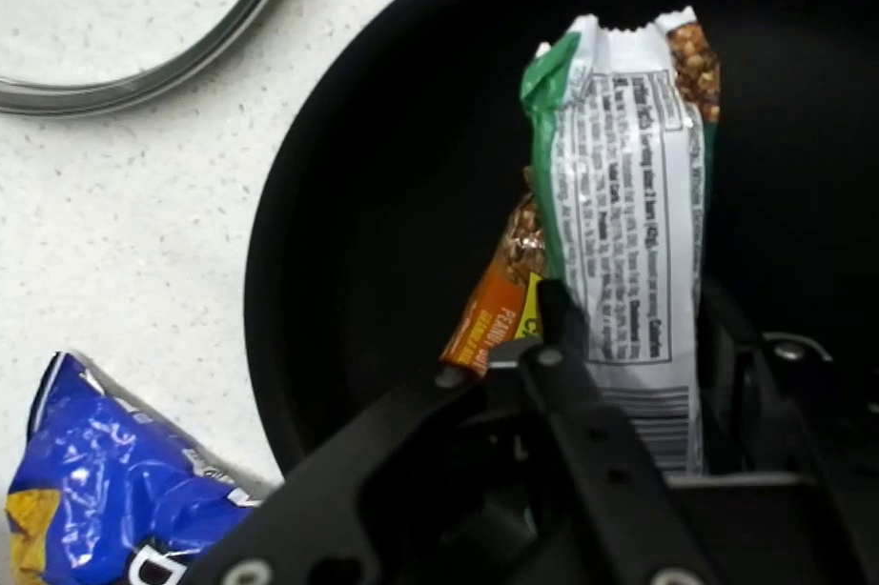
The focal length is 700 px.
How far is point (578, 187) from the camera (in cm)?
14.7
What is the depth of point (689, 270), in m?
0.150
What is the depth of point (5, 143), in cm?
28.9
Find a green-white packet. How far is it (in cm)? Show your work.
Position in the image: (623, 139)
Opposite edges: (545, 241), (702, 241)
Apparent size = 702 - 545 = 157 px
Actual size ≈ 3.5 cm
Distance = focal length · actual size / apparent size = 700 · 3.5 / 157 = 15.6 cm
